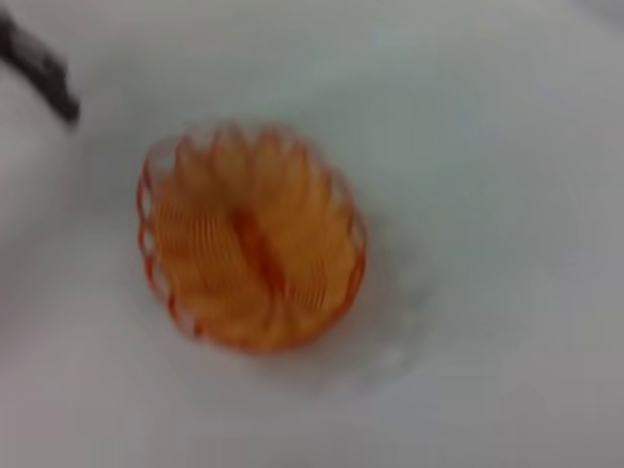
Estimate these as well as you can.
Can you estimate how far the spot at (x=553, y=306) is from the spot at (x=113, y=116), in cm? Number only.
35.2

How far back from the lens is the spot at (x=71, y=273), in cm? Number only.
39.0

How far is the spot at (x=561, y=346) away from the spot at (x=71, y=273), in cm? Number only.
30.2

How much farther away does the spot at (x=166, y=52) sit than the spot at (x=553, y=306), in cm? Number only.
17.8

Order the spot at (x=113, y=116) and the spot at (x=335, y=302) by distance to the camera: which is closest?
spot at (x=335, y=302)

i need the depth for the spot at (x=561, y=346)
Report lengths in cm. Number only.
31.8

